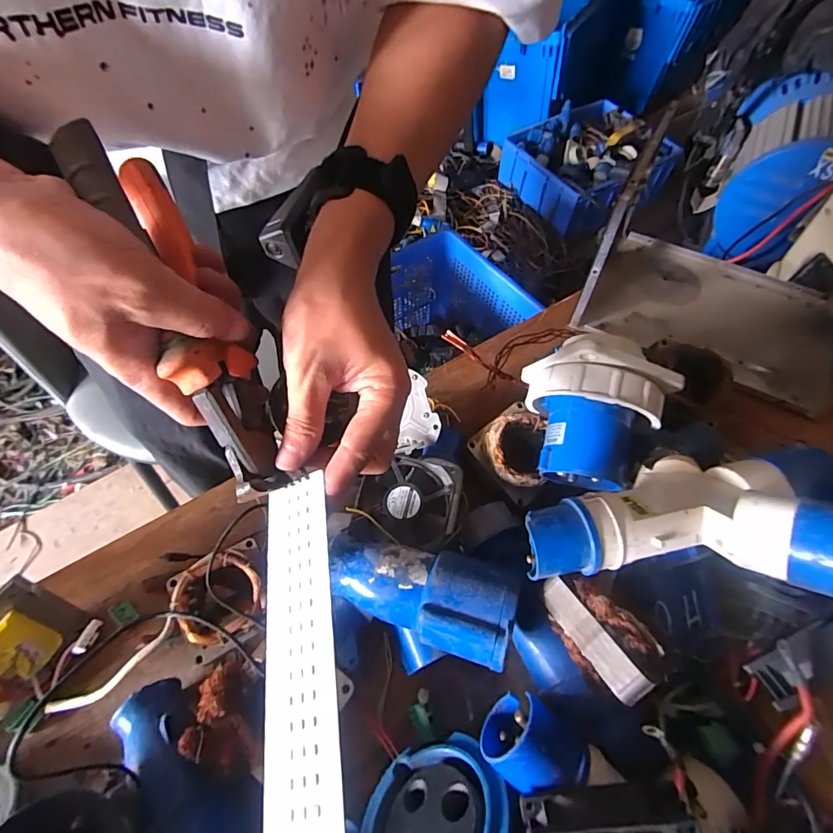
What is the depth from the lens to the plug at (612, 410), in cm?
35.9
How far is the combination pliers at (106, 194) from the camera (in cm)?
22.5
